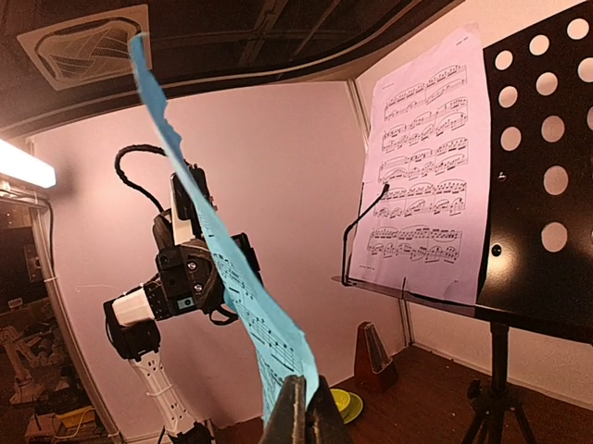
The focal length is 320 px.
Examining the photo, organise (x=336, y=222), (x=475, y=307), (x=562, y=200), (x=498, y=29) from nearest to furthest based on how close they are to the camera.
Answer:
(x=562, y=200) → (x=475, y=307) → (x=498, y=29) → (x=336, y=222)

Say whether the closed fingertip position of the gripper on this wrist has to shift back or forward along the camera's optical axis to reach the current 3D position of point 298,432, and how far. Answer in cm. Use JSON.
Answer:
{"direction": "back", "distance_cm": 3.0}

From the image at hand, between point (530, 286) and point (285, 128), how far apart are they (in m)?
0.82

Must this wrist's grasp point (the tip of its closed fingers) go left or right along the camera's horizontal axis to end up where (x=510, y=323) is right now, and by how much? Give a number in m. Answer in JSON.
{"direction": "right", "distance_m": 0.151}

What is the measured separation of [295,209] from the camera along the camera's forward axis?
0.91 meters

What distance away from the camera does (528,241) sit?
0.20 m

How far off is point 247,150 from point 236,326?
0.49 m

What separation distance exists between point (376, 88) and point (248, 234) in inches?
21.38

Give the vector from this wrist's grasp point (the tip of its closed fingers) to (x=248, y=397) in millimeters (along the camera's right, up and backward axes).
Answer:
(-157, -472, -731)

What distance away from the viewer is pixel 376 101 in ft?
1.44

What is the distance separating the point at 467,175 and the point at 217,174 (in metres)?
0.69

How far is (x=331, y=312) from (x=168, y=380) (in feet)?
1.76

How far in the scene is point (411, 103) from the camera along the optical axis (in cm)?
36.3

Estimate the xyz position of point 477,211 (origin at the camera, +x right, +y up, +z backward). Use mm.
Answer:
(155, 8, -247)

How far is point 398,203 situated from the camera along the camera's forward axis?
0.36m

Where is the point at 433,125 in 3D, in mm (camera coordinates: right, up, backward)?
(148, 106, -321)

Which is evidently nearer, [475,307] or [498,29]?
[475,307]

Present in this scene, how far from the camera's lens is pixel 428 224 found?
0.997 feet

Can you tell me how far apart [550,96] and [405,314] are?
0.97 meters

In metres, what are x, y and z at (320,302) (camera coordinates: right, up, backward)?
(0.057, -0.250, -0.927)

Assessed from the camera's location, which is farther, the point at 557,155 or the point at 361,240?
the point at 361,240

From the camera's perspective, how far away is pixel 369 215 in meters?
0.41

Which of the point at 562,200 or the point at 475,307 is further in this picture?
the point at 475,307

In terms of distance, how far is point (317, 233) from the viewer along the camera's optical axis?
0.93 meters

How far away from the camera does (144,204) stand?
74.8 centimetres

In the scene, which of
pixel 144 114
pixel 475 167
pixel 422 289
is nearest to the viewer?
pixel 475 167

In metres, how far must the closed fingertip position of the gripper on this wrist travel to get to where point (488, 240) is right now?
0.21
